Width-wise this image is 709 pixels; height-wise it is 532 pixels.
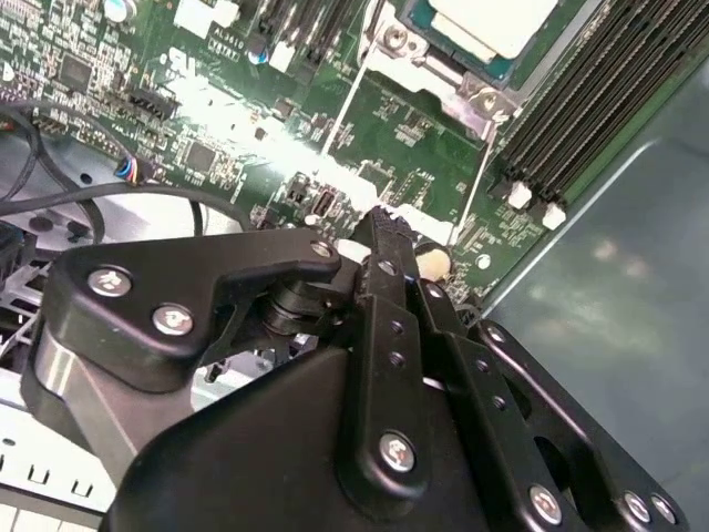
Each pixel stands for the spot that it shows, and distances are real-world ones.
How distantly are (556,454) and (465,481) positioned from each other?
37 millimetres

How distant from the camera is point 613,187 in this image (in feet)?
0.64

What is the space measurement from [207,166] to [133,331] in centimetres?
15.3

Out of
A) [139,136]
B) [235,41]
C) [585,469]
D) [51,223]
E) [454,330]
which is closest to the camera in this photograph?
[585,469]

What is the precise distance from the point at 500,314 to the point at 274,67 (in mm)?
162

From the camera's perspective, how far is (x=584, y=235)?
0.20m

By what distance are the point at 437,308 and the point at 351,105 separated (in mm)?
107

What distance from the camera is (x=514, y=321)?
233 mm

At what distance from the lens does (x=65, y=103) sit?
0.19 metres

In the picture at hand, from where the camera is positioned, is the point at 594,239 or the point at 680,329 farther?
the point at 680,329

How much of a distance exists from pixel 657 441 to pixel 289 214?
0.940 ft

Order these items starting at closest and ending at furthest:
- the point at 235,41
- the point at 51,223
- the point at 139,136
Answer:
1. the point at 235,41
2. the point at 139,136
3. the point at 51,223

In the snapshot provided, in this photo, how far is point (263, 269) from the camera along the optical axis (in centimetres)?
9.5

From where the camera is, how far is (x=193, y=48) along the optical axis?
6.92 inches

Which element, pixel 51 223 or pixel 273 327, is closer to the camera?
pixel 273 327

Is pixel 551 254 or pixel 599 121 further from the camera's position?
pixel 551 254

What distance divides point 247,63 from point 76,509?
218 millimetres

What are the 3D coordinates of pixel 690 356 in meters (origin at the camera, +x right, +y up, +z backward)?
(0.194, -0.053, -0.248)

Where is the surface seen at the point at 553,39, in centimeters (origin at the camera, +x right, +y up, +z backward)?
(7.9, 8.9, -17.1)

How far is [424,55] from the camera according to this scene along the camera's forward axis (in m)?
0.17

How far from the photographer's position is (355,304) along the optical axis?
104mm

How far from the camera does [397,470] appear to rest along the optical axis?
0.196 ft

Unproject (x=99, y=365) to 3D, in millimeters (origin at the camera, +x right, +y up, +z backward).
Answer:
(-38, -15, -66)
